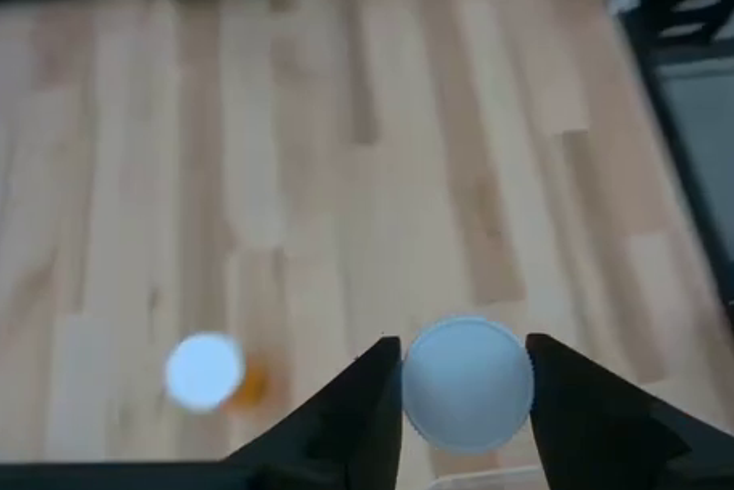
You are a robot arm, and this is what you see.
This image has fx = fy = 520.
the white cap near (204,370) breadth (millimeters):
48
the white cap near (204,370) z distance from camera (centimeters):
31.2
